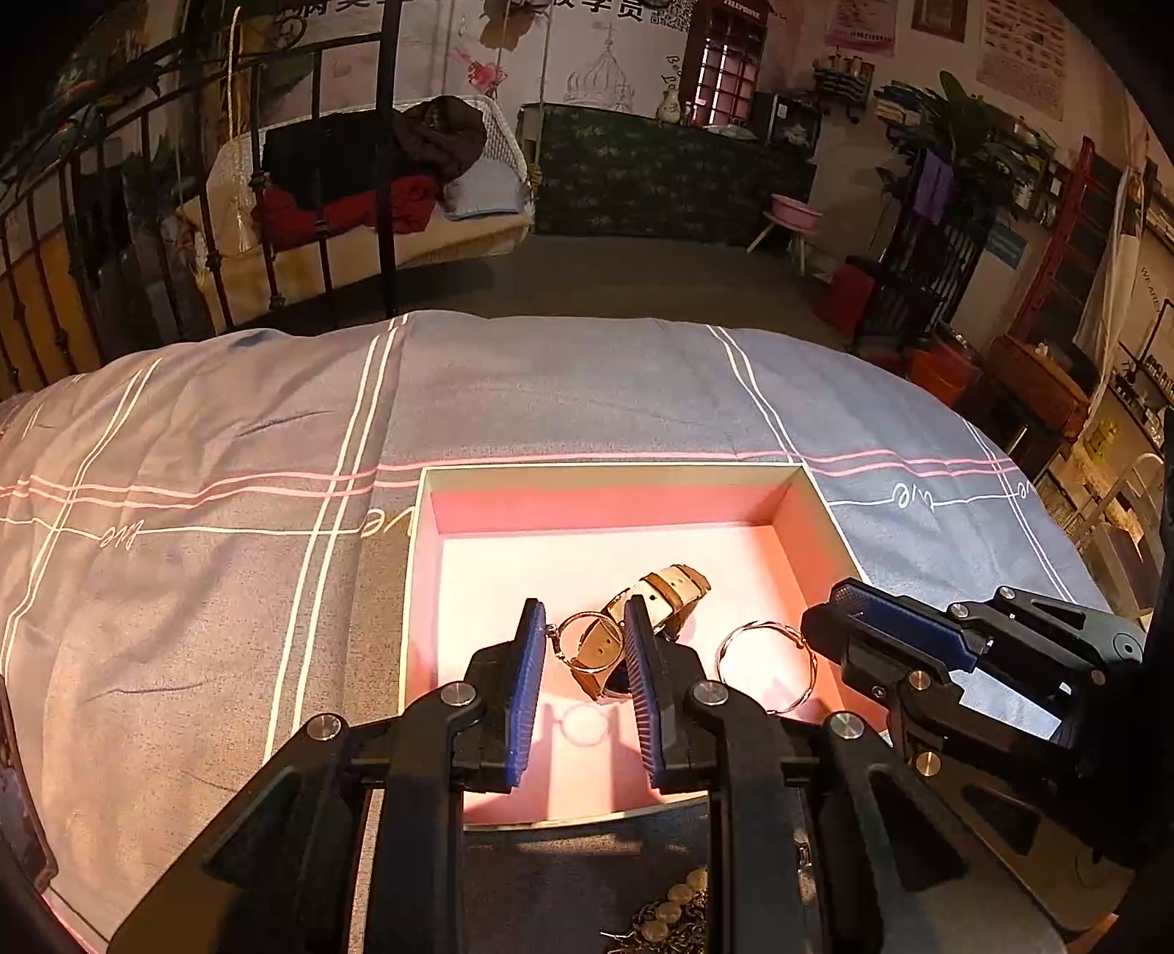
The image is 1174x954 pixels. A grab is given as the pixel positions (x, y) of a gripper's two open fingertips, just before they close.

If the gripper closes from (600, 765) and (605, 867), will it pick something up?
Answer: Yes

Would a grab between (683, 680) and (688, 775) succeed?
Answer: No

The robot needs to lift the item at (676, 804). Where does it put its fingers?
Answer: [[579, 788], [588, 851]]

